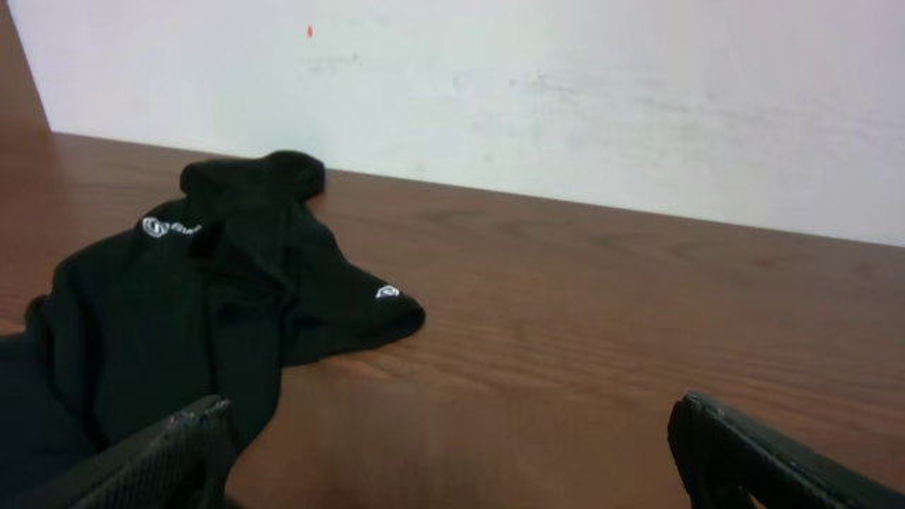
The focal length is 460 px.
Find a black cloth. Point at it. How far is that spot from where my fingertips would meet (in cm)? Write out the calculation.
Where the fingertips would meet: at (451, 418), depth ~ 9.5 cm
Black cloth: at (218, 296), depth ~ 32.5 cm
Ahead = object depth - fingertip depth = 32.5 - 9.5 = 23.0 cm
Right of the fingertips ~ -16.8 cm
Down from the fingertips ~ -0.5 cm
Straight-line distance = sqrt(ahead**2 + right**2 + down**2) = sqrt(23.0**2 + (-16.8)**2 + (-0.5)**2) = 28.5 cm
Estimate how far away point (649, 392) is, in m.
0.339
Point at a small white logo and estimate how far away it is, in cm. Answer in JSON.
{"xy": [388, 290], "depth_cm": 37.1}
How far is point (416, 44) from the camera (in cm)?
53.0
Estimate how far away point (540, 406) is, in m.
0.313
